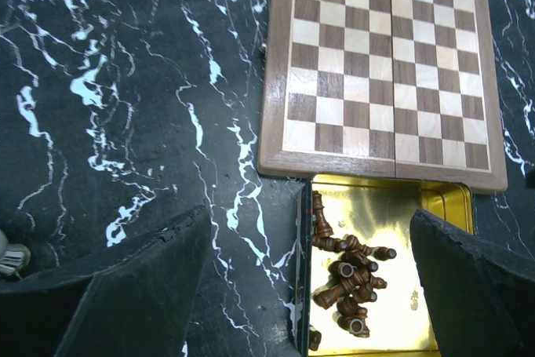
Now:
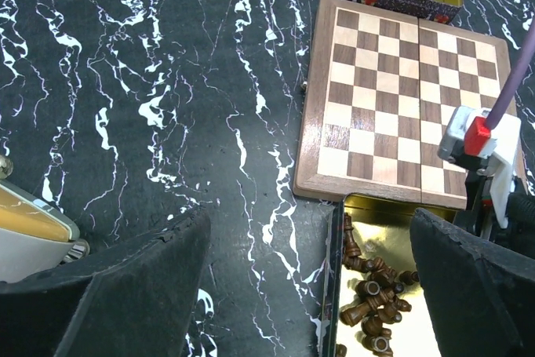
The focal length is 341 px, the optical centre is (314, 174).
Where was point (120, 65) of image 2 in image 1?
[40, 32]
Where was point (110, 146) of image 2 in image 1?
[41, 132]
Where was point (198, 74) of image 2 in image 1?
[139, 40]
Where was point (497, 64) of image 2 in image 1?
[476, 14]
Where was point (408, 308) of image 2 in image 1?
[383, 285]
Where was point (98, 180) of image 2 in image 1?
[31, 174]
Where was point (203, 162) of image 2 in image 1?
[154, 145]
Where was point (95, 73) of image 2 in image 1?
[9, 43]
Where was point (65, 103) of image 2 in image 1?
out of view
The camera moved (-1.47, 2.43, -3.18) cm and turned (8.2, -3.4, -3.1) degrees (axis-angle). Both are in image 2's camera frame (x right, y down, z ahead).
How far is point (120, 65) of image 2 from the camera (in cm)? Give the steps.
Match in image 1: (40, 32)
Lens distortion: too large to triangulate
Estimated depth ≈ 40.0 cm
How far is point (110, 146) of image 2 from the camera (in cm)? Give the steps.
Match in image 1: (41, 132)
Lens distortion: small
With the camera's turn undone = (41, 132) rotated by (-8.2, 3.4, 3.1) degrees = (76, 168)
Shift in x = 76 - 110 = -34 px
Pixels from centre = 76 - 314 = -238 px
Depth = (focal length * move right - pixels from centre * move ahead) / shift = (341 * (-1.47) - (-238) * (-3.18)) / (-34) = (-501.27 - 756.84) / (-34) = -1258.11 / (-34) = 37.0 cm
